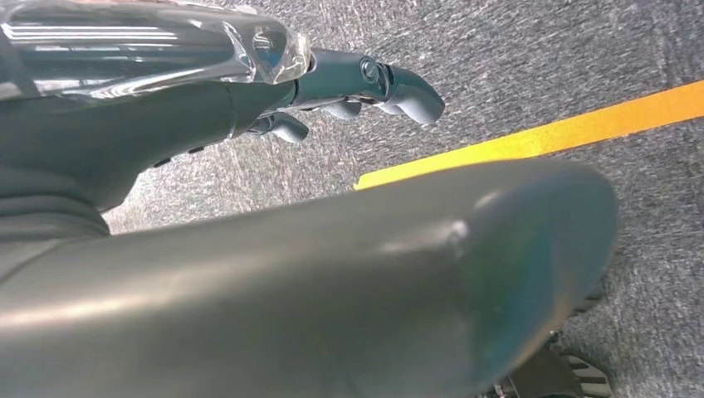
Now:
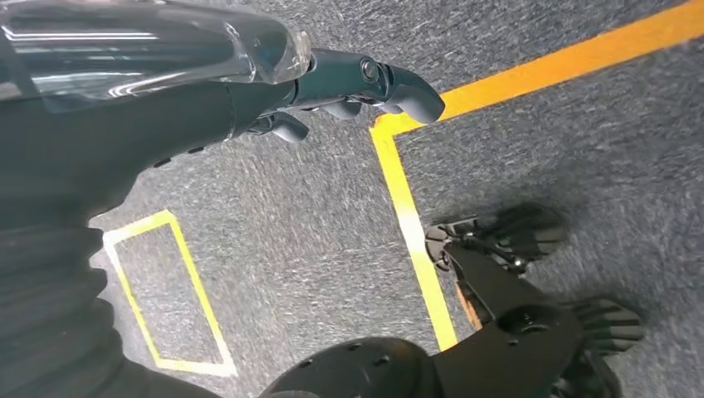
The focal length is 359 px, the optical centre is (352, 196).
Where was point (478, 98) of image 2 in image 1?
[478, 160]
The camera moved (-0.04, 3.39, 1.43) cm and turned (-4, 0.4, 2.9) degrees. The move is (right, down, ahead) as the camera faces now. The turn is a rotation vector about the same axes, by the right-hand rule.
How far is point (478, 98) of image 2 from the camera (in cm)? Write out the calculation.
Same point in image 1: (478, 160)
Lens distortion: small
Corrected for the turn = (478, 160) rotated by (4, -0.4, -2.9) degrees = (474, 128)
Disparity in y = 128 − 98 = 30 px
Pixels from centre = 128 − 196 = -68 px
Depth = (focal length × move down − pixels from centre × move ahead) ÷ disparity = (359 × 3.39 − (-68) × 1.43) ÷ 30 = (1217.01 − (-97.24)) ÷ 30 = 1314.25 ÷ 30 = 43.8 cm
